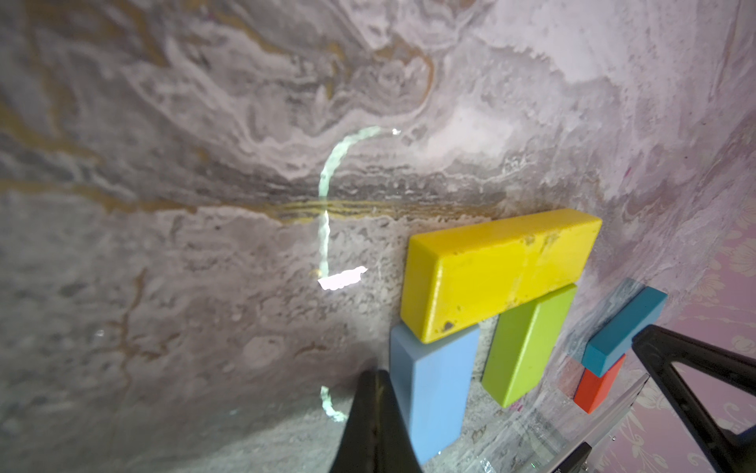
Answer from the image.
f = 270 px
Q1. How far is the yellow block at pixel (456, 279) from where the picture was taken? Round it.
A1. 8 centimeters

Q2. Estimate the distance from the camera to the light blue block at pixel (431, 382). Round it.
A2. 9 centimeters

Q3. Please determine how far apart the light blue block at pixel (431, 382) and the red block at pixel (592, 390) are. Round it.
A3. 25 centimeters

